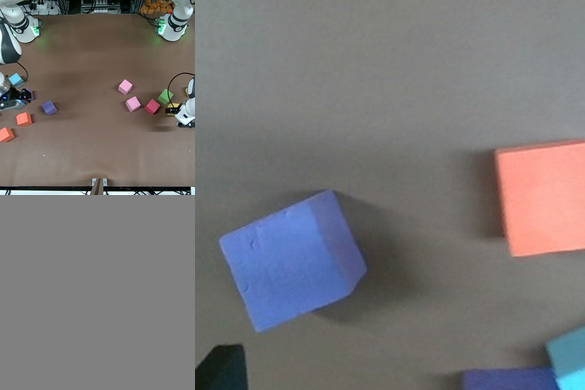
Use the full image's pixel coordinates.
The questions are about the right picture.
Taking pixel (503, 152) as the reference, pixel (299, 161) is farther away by 7 centimetres.
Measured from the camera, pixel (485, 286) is 39 centimetres away.
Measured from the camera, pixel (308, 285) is 34 centimetres away.
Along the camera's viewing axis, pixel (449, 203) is 39 centimetres out.
